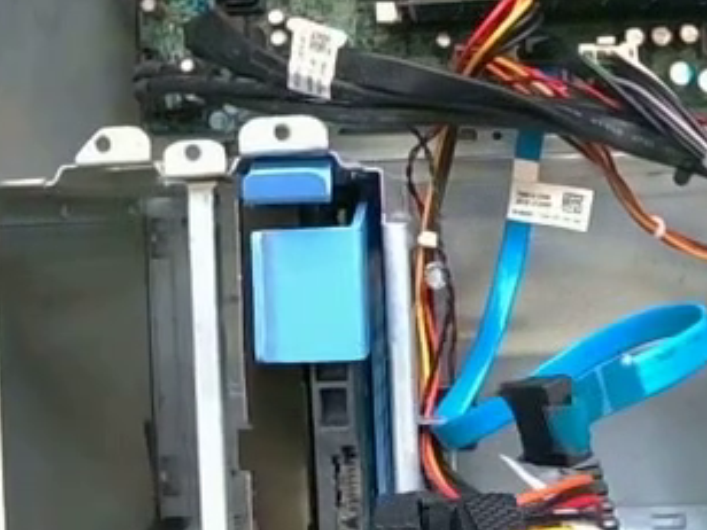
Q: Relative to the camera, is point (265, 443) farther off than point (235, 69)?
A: no
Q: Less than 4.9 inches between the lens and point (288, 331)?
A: no
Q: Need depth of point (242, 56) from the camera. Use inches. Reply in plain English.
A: Maybe 10.1 inches.
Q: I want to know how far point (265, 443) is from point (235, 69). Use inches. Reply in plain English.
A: The distance is about 4.8 inches.
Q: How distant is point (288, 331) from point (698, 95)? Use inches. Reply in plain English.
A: Estimated: 7.5 inches.
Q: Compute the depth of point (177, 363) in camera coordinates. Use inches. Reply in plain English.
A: Roughly 13.5 inches from the viewpoint.
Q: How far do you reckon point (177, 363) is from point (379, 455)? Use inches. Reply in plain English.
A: It comes to 6.6 inches.
